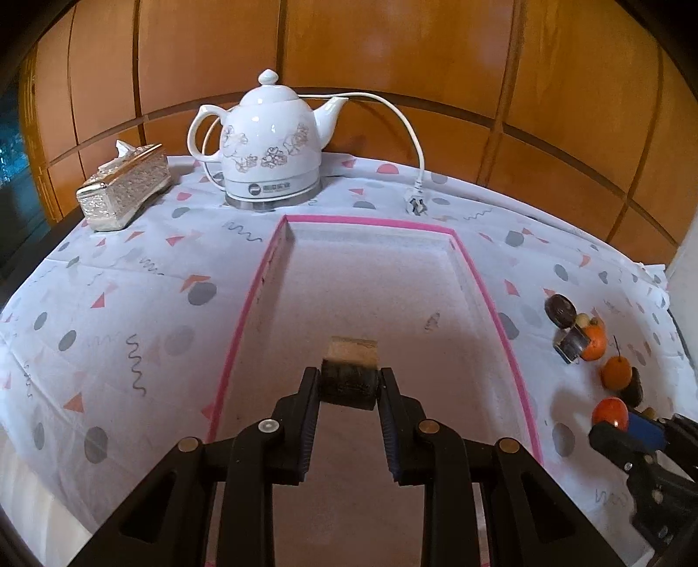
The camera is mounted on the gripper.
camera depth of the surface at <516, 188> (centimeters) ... 40
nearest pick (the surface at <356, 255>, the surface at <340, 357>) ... surface at <340, 357>
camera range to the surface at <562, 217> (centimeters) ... 41
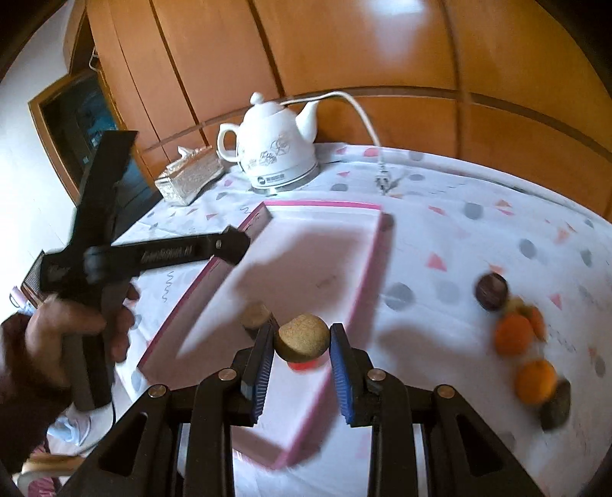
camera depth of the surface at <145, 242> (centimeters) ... 11
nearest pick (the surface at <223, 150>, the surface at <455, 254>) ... surface at <455, 254>
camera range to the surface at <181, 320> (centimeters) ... 25
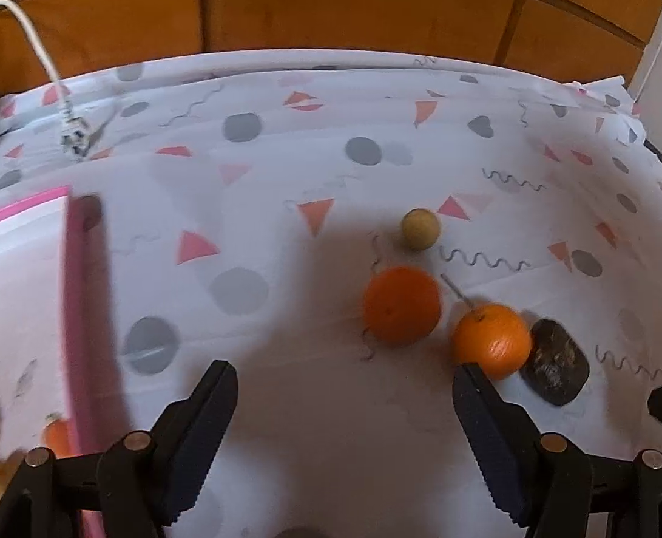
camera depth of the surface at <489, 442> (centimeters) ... 8
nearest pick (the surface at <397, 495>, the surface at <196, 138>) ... surface at <397, 495>
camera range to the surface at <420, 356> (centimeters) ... 19
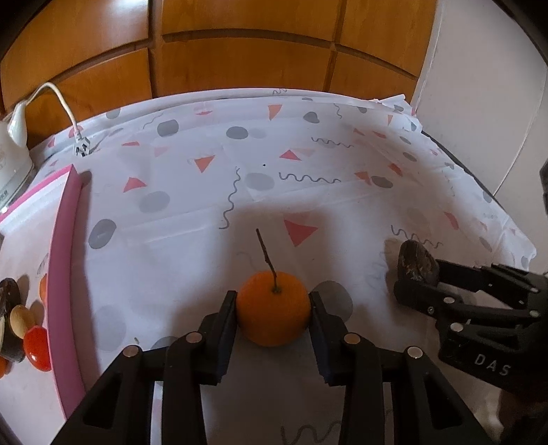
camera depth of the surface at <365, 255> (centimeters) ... 16
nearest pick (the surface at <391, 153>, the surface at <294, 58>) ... surface at <391, 153>
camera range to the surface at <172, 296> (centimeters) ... 12
